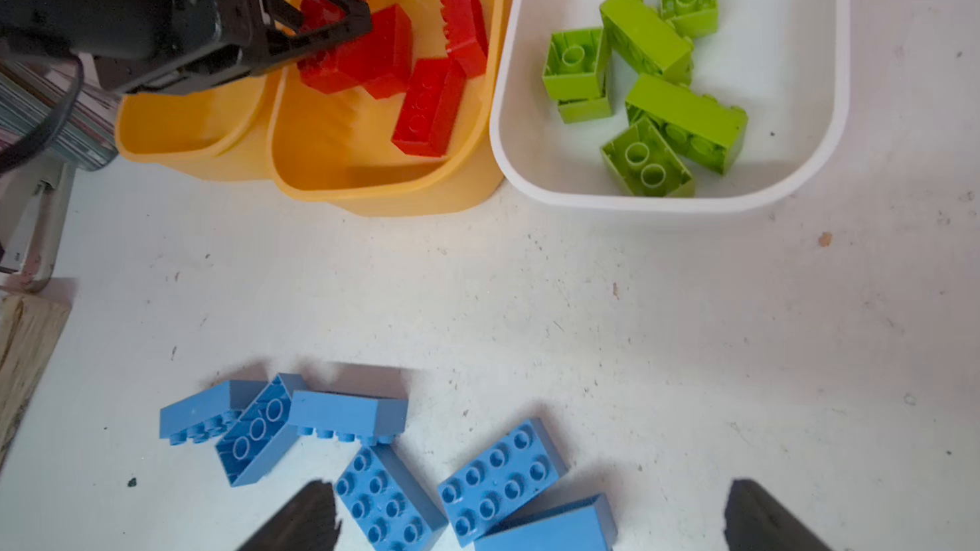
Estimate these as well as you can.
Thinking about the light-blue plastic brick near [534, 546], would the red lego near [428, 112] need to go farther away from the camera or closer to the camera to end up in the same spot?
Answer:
Closer
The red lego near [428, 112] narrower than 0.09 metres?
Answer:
Yes
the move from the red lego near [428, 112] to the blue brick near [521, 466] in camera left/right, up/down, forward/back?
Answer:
Right: 0.07 metres, down: 0.19 metres and back: 0.08 metres
